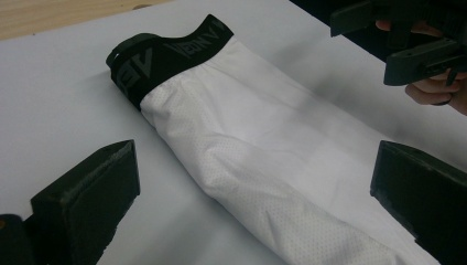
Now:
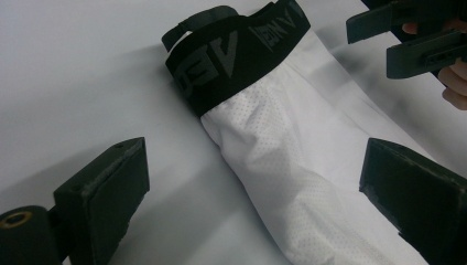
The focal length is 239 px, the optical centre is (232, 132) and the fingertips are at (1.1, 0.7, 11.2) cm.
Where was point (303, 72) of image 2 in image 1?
[225, 69]
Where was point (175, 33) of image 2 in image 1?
[111, 57]
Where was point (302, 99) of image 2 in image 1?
[222, 88]
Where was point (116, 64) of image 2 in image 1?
[79, 87]
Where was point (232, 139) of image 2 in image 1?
[158, 119]
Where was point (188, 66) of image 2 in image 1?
[121, 76]
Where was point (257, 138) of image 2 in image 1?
[169, 112]
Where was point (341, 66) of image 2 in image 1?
[266, 61]
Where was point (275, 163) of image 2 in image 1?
[187, 128]
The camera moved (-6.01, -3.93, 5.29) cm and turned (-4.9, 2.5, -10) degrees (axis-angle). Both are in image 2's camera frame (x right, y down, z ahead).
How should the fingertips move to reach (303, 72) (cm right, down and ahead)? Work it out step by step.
Same point in image 1: (225, 69)
Lens distortion: small
Without the rotation = (225, 69) rotated by (4.9, -2.5, 10) degrees = (227, 45)
Shift in x = 227 - 303 = -76 px
Pixels from centre = 227 - 232 = -5 px
Depth = (focal length * move right - pixels from centre * move ahead) / shift = (239 * (-6.01) - (-5) * 5.29) / (-76) = (-1436.39 - (-26.45)) / (-76) = -1409.94 / (-76) = 18.6 cm
Right of the camera = (x - centre x) * depth / focal length = (303 - 232) * 18.6 / 239 = 5.5 cm
Down from the camera = (y - centre y) * depth / focal length = (72 - 132) * 18.6 / 239 = -4.7 cm
Offset = (right, down, depth) - fingertips = (5.5, -4.7, 18.6) - (1.1, 0.7, 11.2) = (4.4, -5.4, 7.4) cm
Between the fingers? no
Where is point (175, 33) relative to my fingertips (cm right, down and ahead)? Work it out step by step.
Same point in image 1: (111, 57)
Lens distortion: small
Without the rotation = (111, 57) rotated by (4.9, -2.5, 10) degrees = (111, 10)
Shift in x = 111 - 175 = -64 px
Pixels from centre = 111 - 232 = -121 px
Depth = (focal length * move right - pixels from centre * move ahead) / shift = (239 * (-6.01) - (-121) * 5.29) / (-64) = (-1436.39 - (-640.09)) / (-64) = -796.3 / (-64) = 12.4 cm
Right of the camera = (x - centre x) * depth / focal length = (175 - 232) * 12.4 / 239 = -3.0 cm
Down from the camera = (y - centre y) * depth / focal length = (33 - 132) * 12.4 / 239 = -5.1 cm
Offset = (right, down, depth) - fingertips = (-3.0, -5.1, 12.4) - (1.1, 0.7, 11.2) = (-4.1, -5.8, 1.2) cm
Between the fingers? no
